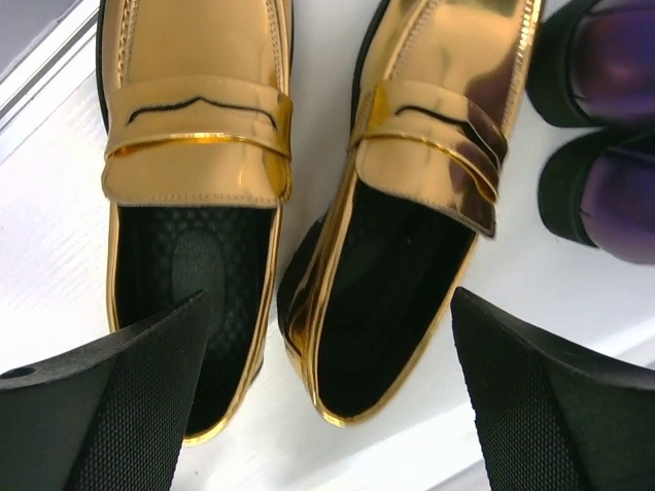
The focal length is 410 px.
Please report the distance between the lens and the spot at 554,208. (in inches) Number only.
10.6
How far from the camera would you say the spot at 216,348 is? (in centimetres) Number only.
19.5
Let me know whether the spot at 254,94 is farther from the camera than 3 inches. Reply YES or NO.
YES
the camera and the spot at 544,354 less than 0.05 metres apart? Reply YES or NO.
NO
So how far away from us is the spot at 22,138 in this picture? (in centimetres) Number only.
22.3
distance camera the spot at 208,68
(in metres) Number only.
0.171
